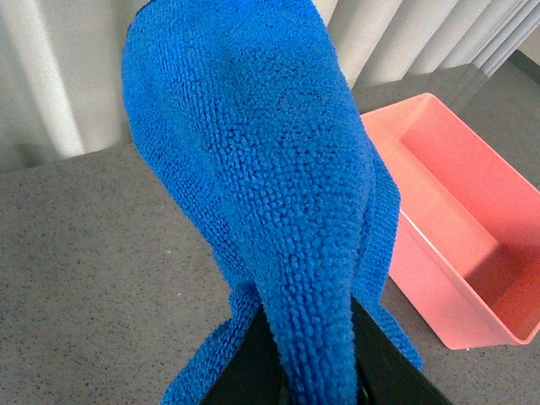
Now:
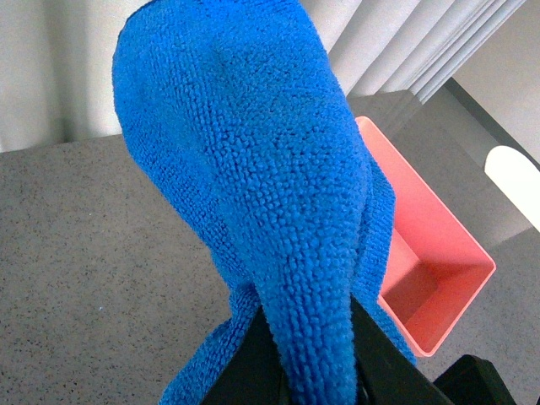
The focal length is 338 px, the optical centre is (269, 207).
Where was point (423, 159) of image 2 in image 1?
[493, 136]
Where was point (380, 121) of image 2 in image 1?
[442, 98]
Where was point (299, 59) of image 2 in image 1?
moved
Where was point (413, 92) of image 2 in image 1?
[477, 65]
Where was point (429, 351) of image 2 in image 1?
[524, 339]
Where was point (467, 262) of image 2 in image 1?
out of view
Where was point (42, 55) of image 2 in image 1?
[114, 60]
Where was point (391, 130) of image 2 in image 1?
[454, 108]
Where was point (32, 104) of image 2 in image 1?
[107, 107]
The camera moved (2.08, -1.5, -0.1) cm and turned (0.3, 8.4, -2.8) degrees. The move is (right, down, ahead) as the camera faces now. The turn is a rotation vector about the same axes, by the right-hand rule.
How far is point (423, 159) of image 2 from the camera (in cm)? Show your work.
In image 1: (493, 136)
Lens distortion: small
Corrected for the turn = (493, 136) rotated by (-0.3, -8.4, 2.8) degrees = (430, 152)
Disparity in x = 430 - 423 = 7 px, too small to triangulate
Estimated depth ~ 78.2 cm
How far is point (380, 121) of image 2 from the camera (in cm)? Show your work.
In image 1: (442, 98)
Lens distortion: small
Corrected for the turn = (442, 98) rotated by (-0.3, -8.4, 2.8) degrees = (388, 113)
Disparity in x = 388 - 380 = 8 px, too small to triangulate
Estimated depth ~ 80.0 cm
